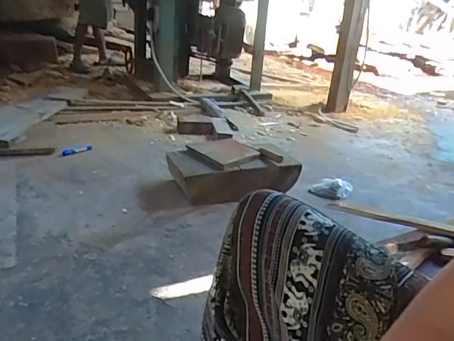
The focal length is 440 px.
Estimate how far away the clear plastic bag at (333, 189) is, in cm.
164.4
